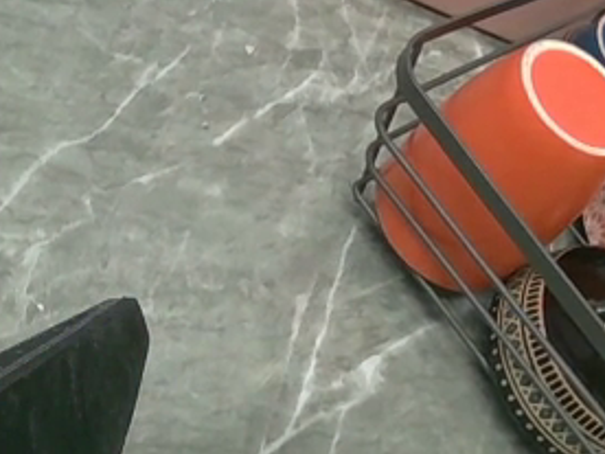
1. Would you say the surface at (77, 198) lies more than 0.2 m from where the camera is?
yes
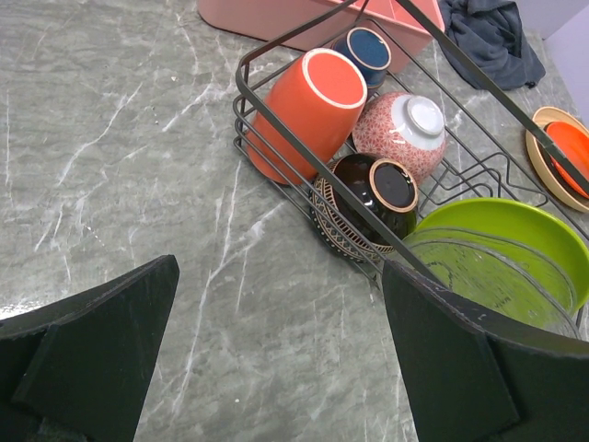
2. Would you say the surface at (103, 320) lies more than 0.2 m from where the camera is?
no
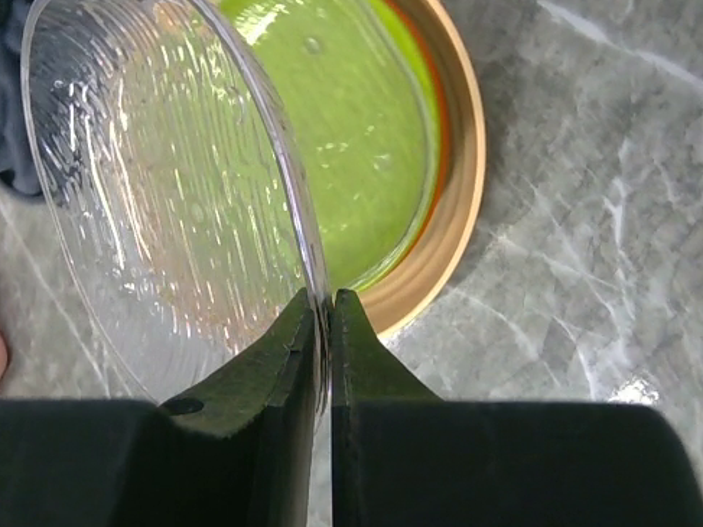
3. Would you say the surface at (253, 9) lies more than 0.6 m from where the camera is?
no
